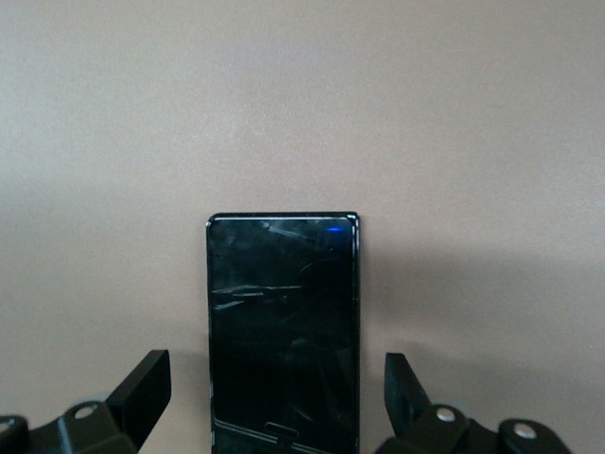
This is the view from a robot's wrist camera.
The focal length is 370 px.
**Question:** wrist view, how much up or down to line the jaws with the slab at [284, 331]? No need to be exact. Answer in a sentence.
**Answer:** Offset is 0.01 meters up.

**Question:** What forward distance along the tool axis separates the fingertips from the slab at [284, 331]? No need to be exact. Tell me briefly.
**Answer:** 0.01 meters from the fingertips.

